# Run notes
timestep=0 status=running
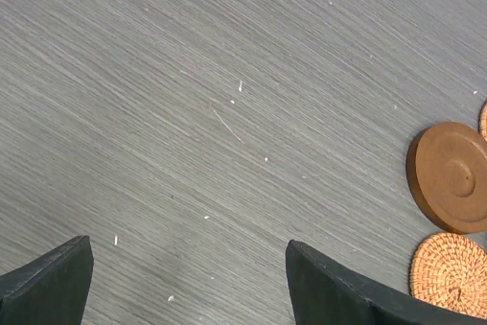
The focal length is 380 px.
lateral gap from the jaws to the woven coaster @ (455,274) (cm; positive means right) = +24
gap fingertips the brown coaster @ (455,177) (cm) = 33
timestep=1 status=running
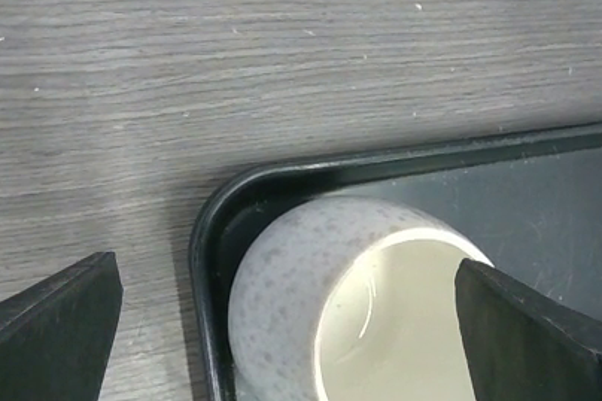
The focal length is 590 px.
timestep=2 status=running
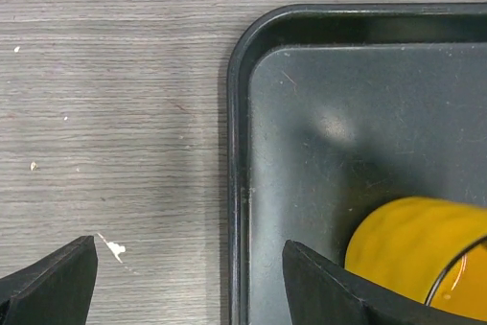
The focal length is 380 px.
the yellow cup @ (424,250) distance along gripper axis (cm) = 1
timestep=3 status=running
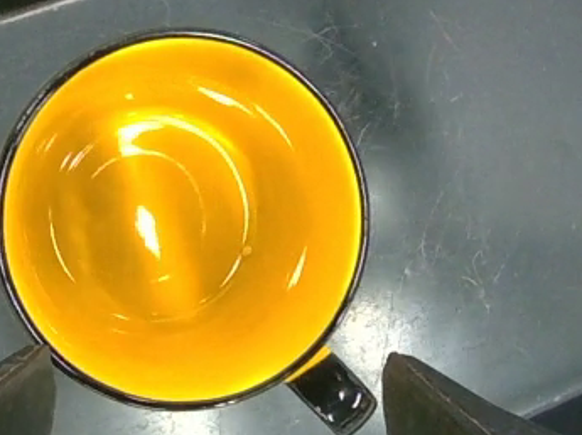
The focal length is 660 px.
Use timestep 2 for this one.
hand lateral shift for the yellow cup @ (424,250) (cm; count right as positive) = +11
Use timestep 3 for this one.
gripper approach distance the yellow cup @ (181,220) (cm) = 7
